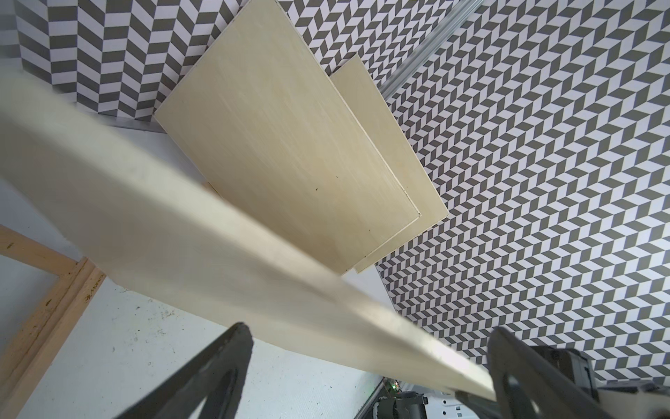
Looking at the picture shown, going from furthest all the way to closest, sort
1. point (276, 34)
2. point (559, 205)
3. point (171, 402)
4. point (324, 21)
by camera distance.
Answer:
1. point (559, 205)
2. point (324, 21)
3. point (276, 34)
4. point (171, 402)

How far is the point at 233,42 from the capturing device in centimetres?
39.2

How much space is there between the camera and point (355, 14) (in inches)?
20.51

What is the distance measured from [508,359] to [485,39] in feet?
2.679

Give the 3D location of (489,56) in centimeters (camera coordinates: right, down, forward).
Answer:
(40.2, -40.3, 64.2)

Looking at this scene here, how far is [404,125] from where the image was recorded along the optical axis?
79.9 centimetres

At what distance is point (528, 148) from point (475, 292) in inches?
17.00

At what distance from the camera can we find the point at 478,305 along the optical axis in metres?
0.764

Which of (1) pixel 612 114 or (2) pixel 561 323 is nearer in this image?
(1) pixel 612 114

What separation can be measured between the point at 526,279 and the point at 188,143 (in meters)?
0.920

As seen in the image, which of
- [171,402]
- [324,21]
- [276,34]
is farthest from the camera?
[324,21]

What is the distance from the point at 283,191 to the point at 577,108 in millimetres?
712

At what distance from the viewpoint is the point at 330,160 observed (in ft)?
1.377

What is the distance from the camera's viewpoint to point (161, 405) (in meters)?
0.055

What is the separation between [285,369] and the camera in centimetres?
50.3

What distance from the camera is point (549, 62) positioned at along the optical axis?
1.880ft

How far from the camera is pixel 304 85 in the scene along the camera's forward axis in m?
0.390

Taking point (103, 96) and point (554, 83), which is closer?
point (103, 96)

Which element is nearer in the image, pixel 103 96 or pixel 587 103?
pixel 103 96

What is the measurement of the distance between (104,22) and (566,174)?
0.963 meters

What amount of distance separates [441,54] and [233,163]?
0.678 meters

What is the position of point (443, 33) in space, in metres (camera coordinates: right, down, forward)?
(0.294, -0.492, 0.686)

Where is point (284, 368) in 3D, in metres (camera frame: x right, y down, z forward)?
(-0.126, 0.314, 0.504)
